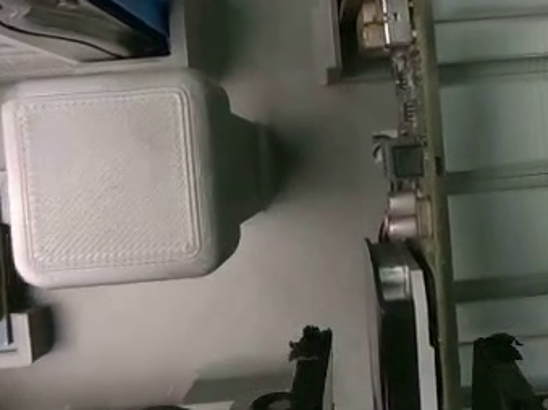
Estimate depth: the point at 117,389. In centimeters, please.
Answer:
approximately 23.8 centimeters
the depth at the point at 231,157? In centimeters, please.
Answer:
approximately 9.7 centimeters
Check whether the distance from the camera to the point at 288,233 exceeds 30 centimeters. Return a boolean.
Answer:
false
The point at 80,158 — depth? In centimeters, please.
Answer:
approximately 8.7 centimeters
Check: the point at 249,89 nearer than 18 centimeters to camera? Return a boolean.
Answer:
false
